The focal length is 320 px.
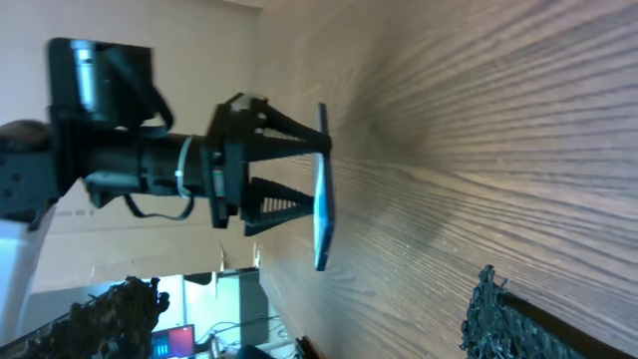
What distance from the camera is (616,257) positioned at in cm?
17.8

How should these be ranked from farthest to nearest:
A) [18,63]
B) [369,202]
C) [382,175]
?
[18,63], [369,202], [382,175]

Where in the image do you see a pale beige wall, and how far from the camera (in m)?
(179, 20), 0.850 m

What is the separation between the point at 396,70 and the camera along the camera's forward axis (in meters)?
0.350

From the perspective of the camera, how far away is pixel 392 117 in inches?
14.15

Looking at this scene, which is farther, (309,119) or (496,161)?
(309,119)

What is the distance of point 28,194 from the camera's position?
9.19 inches

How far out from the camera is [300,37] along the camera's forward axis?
61.1cm

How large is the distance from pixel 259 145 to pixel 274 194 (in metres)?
0.096

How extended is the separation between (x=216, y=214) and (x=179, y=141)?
7.1 centimetres

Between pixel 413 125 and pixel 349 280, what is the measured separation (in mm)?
245

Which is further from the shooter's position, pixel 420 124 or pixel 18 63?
pixel 18 63

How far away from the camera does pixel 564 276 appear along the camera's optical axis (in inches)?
7.96

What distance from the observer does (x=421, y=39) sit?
313mm

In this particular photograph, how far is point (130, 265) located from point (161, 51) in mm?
609

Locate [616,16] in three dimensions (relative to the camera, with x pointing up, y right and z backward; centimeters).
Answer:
(8.8, 16.4, -17.6)

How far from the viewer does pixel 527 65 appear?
219 millimetres

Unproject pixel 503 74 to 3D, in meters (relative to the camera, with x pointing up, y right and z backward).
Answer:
(0.076, 0.138, -0.236)
